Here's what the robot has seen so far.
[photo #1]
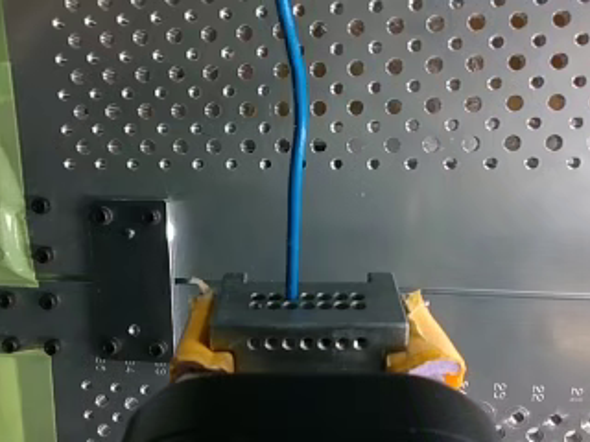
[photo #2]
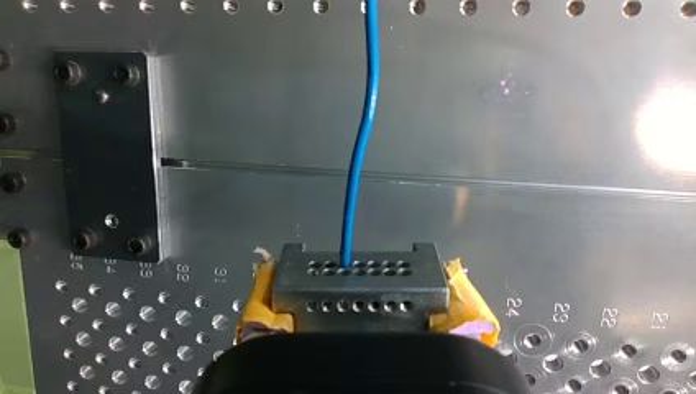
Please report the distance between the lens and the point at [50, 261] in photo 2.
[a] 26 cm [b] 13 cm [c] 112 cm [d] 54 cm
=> a
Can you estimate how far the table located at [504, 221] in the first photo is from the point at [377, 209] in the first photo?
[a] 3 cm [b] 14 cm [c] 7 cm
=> c
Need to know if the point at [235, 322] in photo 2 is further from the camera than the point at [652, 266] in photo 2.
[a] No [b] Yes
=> b
